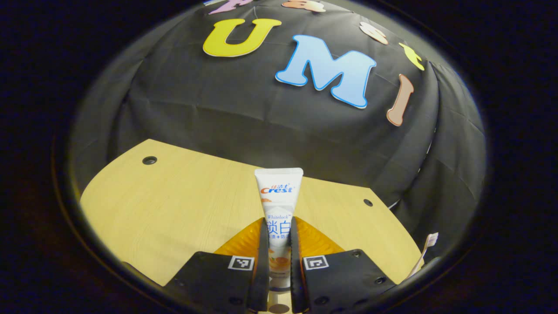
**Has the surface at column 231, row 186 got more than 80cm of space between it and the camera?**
no

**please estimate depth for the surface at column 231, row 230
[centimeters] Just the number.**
24.7

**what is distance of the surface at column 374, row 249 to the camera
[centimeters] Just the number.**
26.5

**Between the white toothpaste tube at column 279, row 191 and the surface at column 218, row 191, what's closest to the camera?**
white toothpaste tube at column 279, row 191

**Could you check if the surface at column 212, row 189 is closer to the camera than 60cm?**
yes

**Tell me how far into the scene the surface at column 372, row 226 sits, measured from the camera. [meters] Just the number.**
0.371

